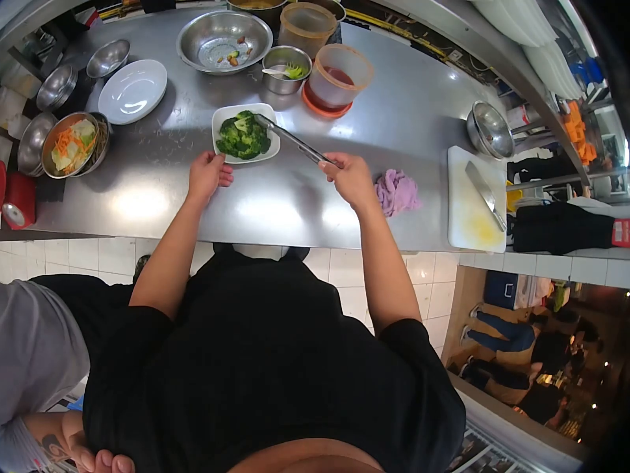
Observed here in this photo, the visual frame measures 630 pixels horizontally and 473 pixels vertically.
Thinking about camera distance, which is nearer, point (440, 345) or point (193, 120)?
point (193, 120)

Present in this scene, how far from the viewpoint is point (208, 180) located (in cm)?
42.8

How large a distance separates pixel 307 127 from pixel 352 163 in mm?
362

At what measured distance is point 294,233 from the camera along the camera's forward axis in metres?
0.612

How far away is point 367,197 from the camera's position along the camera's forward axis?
0.394 m

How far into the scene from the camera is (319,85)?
52.8 centimetres

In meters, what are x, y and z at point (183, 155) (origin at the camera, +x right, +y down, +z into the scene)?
(-0.305, -0.193, 0.488)

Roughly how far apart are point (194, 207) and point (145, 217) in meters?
0.175

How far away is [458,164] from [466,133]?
0.697 ft

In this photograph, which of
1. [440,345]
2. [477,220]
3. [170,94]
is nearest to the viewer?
[170,94]

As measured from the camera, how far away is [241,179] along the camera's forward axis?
540mm

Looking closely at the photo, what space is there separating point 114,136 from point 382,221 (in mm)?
669

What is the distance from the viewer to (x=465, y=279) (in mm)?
2054

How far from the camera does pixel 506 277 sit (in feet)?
6.539

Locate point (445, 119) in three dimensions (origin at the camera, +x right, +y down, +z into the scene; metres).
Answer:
(0.521, -0.447, 0.766)

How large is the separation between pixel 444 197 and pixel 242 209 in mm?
629

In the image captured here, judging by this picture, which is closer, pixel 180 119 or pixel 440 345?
pixel 180 119

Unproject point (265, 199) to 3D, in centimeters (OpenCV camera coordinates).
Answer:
(-11.8, -8.9, 56.8)

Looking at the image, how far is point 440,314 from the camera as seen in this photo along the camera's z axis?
1.918 meters

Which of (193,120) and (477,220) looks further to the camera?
(477,220)

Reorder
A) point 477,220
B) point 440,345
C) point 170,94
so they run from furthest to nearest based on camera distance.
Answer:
point 440,345, point 477,220, point 170,94

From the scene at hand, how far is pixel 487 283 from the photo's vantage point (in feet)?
7.512

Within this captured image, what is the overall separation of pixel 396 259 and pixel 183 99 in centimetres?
62.3
